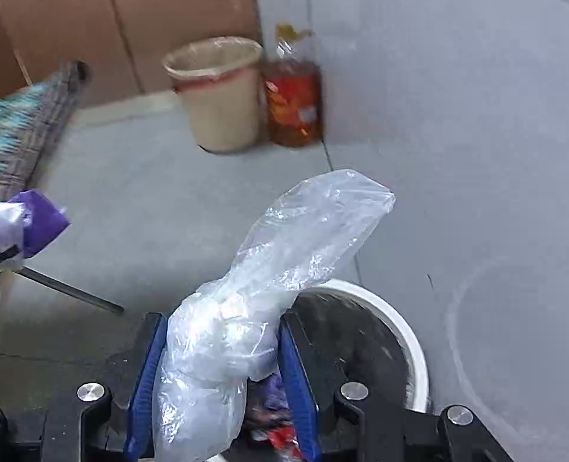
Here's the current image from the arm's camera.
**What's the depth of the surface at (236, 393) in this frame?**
0.098 m

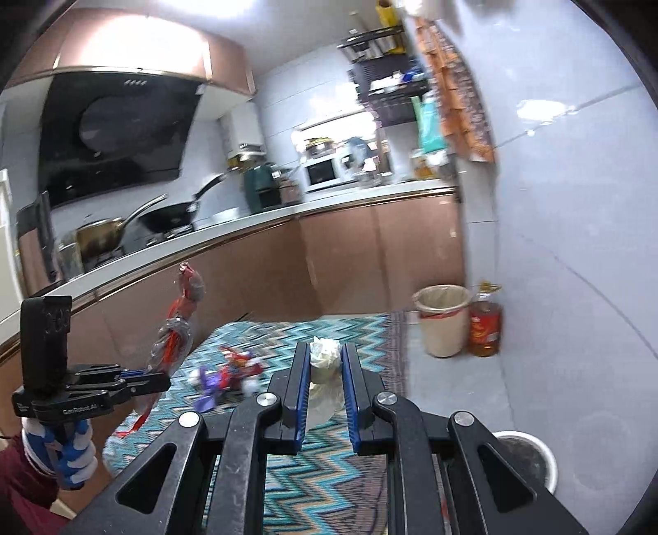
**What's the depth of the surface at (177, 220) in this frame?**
1.028 m

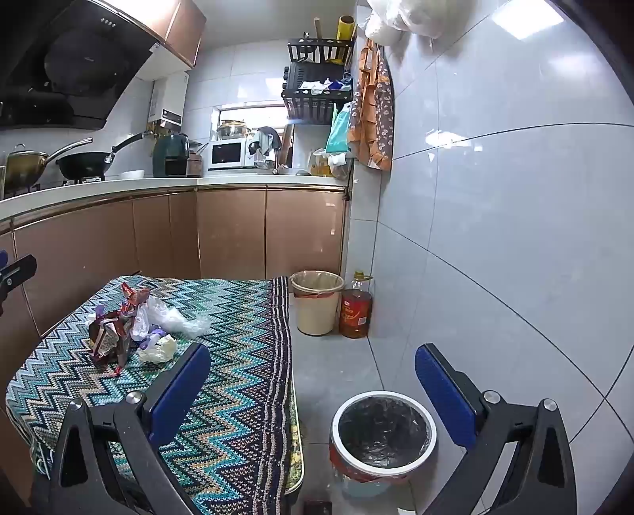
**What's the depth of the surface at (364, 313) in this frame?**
1.233 m

